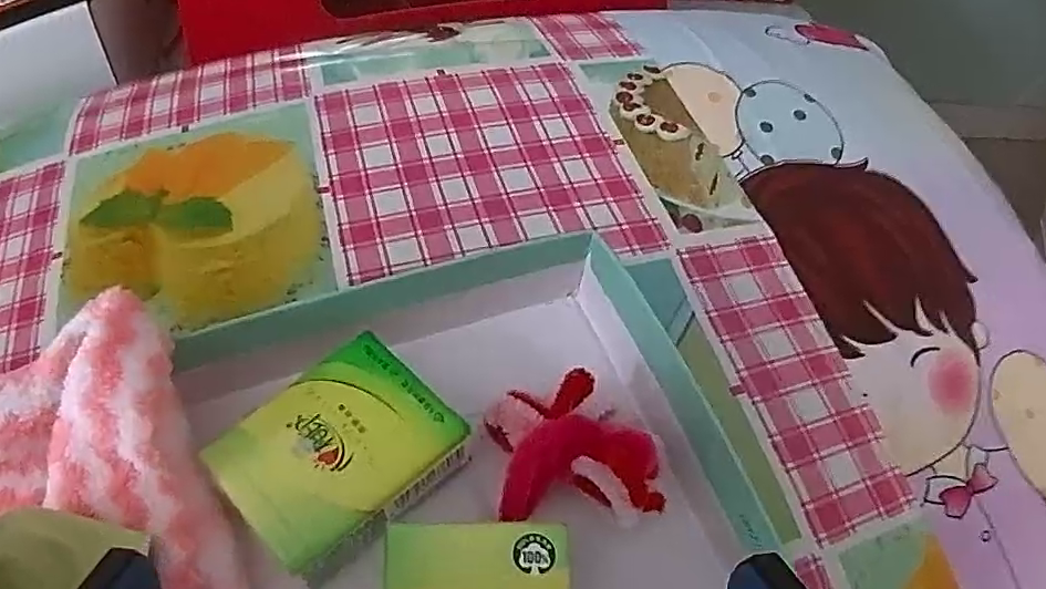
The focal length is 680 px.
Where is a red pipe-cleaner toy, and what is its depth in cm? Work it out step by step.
Location: (550, 442)
Endpoints: (508, 462), (652, 437)
Apparent span = √((652 - 508)² + (462 - 437)²) = 146 px
Physical span ≈ 3.9 cm
Depth = focal length · physical span / apparent span = 680 · 3.9 / 146 = 18.2 cm
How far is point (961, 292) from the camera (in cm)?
22.5
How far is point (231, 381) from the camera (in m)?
0.21
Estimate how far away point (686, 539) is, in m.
0.18
